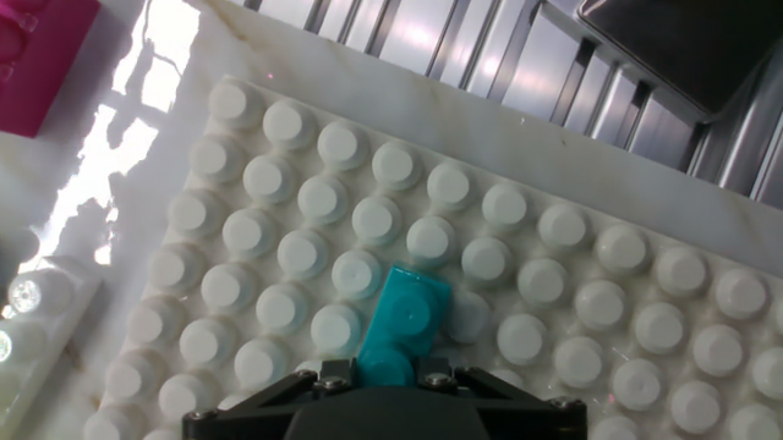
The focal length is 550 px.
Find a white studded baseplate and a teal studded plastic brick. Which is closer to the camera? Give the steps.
White studded baseplate: at (609, 317), depth ≈ 29.5 cm
Teal studded plastic brick: at (414, 295), depth ≈ 22.6 cm
Depths: 22.6 < 29.5
Closer: teal studded plastic brick
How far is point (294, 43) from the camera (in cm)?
34.0
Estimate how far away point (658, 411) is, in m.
0.298
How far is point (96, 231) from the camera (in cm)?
34.0
